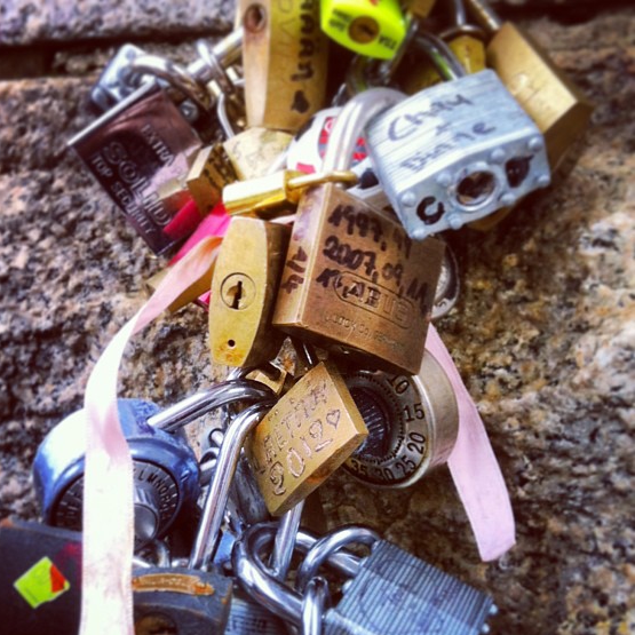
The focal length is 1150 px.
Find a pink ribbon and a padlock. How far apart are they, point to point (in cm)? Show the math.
Pink ribbon: at (476, 466), depth ~ 34.4 cm
Padlock: at (55, 596), depth ~ 29.2 cm
Gap in the image plane ~ 11.9 cm
Depth gap = 34.4 - 29.2 = 5.2 cm
Distance = sqrt(gap in the image plane**2 + depth gap**2) = sqrt(11.9**2 + 5.2**2) = 13.0 cm
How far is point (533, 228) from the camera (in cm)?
38.7
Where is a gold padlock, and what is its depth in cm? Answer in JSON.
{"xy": [357, 280], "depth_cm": 31.7}
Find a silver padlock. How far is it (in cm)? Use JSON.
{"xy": [380, 620], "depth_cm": 29.9}
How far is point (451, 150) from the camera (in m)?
0.329
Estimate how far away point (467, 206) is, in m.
0.334
